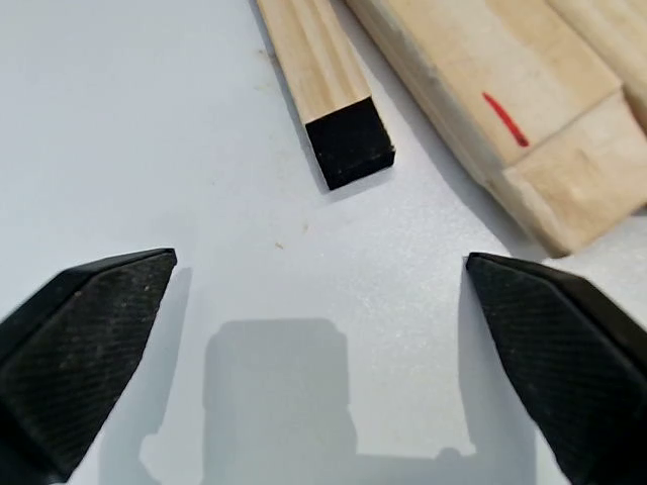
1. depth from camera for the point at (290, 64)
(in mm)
117
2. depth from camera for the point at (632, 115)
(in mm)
85
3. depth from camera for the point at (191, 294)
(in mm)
113
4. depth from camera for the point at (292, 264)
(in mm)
109
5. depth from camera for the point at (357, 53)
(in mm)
123
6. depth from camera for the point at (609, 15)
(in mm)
91
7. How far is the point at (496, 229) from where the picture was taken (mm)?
99
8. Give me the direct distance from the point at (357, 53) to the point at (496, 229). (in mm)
87
